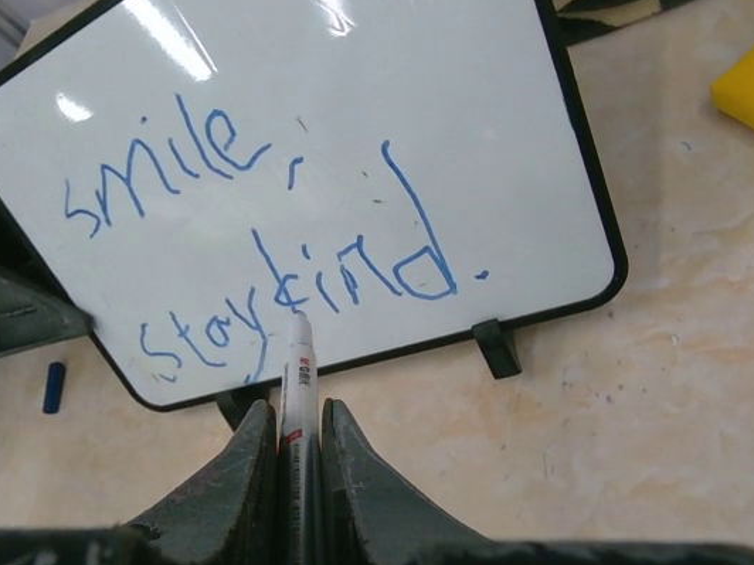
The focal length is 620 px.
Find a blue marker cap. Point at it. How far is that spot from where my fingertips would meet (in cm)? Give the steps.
Where the fingertips would meet: at (304, 411), depth: about 14.9 cm
Blue marker cap: at (55, 380), depth: about 49.1 cm
Ahead = object depth - fingertip depth = 49.1 - 14.9 = 34.2 cm
Right of the fingertips: about -20.9 cm
Down from the fingertips: about 2.3 cm
Straight-line distance = sqrt(ahead^2 + right^2 + down^2) = sqrt(34.2^2 + (-20.9)^2 + 2.3^2) = 40.1 cm
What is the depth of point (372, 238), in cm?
29.2
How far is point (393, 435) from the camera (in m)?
0.34
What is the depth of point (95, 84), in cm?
29.2
